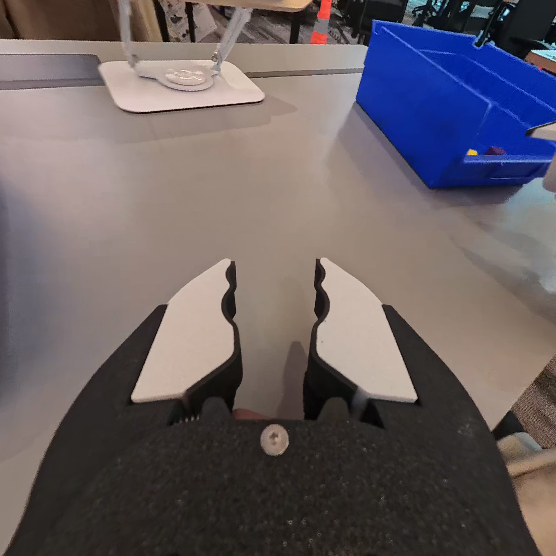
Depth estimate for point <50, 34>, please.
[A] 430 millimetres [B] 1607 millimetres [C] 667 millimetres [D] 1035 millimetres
D
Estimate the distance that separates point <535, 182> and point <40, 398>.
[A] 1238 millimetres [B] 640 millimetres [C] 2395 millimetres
B
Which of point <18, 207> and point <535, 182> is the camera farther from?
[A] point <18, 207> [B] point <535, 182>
B
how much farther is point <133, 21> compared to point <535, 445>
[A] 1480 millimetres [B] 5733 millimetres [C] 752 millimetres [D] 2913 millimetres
C
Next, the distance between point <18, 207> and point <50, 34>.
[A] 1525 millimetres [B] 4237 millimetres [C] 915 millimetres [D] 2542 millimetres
A
